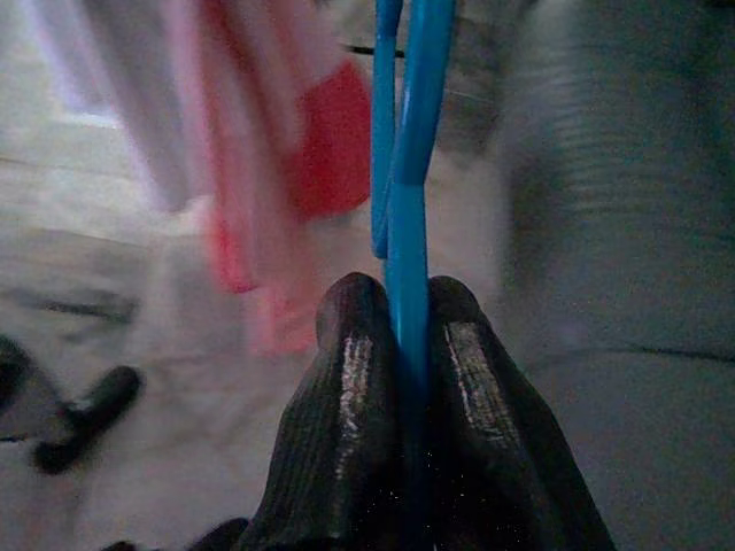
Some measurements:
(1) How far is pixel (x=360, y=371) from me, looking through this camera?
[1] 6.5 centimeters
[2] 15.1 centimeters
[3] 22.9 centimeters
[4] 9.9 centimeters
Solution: 1
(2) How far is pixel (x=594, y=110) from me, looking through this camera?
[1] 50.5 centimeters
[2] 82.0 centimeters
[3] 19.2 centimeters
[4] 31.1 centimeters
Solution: 1
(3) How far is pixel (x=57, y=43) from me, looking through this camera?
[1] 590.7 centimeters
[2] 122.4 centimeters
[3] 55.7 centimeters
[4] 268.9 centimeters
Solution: 3
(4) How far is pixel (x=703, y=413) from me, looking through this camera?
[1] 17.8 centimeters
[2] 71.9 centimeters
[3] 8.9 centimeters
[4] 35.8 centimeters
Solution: 4
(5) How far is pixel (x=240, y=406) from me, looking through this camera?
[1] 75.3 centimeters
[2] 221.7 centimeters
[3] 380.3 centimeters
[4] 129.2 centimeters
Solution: 1
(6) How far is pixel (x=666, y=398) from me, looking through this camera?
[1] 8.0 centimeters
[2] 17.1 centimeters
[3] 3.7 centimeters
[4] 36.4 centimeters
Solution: 4
